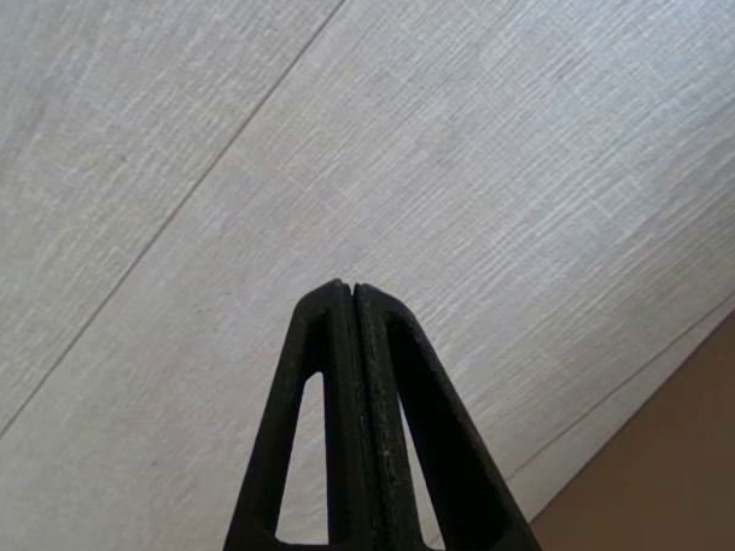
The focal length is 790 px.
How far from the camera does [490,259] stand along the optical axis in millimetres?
331

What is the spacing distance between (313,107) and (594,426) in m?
0.202

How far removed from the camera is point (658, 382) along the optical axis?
14.71 inches

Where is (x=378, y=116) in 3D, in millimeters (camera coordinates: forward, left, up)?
(300, -3, 59)

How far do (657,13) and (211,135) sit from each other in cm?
16.3

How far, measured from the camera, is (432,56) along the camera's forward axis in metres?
0.291

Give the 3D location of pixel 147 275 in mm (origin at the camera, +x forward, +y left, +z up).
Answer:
(321, 93, 0)

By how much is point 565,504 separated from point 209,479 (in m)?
0.177

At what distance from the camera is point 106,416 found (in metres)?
0.352

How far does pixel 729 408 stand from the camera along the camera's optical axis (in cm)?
34.2

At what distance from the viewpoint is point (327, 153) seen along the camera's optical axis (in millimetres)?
304

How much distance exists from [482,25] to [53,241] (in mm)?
185

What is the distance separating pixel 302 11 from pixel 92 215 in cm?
11.4

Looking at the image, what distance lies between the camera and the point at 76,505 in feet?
1.228

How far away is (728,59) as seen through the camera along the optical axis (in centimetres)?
30.1

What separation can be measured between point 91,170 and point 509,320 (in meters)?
0.184

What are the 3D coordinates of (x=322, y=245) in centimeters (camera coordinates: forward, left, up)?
(32.1, 1.9, 1.2)

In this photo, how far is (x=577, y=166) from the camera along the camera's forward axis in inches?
12.43
